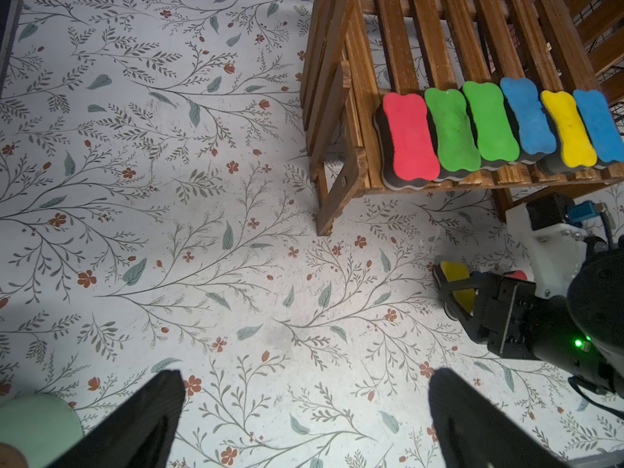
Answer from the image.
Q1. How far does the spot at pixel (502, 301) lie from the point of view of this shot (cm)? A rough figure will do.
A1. Roughly 25 centimeters

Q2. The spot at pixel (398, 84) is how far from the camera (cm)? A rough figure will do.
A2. Roughly 24 centimeters

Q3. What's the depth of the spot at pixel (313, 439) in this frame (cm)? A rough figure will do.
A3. Roughly 29 centimeters

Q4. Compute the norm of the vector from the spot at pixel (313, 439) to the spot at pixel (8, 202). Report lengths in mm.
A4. Roughly 430 millimeters

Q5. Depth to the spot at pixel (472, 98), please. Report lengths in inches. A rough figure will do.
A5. Roughly 9 inches

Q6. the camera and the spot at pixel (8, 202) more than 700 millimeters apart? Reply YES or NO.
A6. NO

